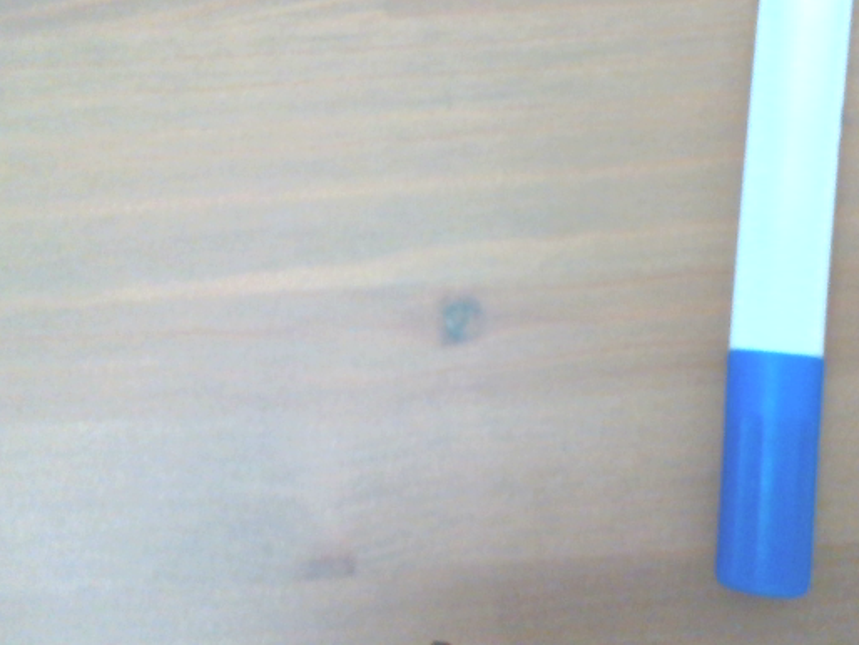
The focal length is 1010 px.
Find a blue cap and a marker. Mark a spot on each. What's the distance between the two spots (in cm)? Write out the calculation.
Blue cap: at (769, 477), depth ≈ 16.0 cm
Marker: at (798, 142), depth ≈ 16.6 cm
Gap across the image ≈ 5.4 cm
Depth gap = 16.6 - 16.0 = 0.6 cm
Total distance = √(gap across the image² + depth gap²) = √(5.4² + 0.6²) = 5.4 cm
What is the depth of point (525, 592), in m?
0.17
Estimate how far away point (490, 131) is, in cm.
18.0
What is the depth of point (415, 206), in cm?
17.8
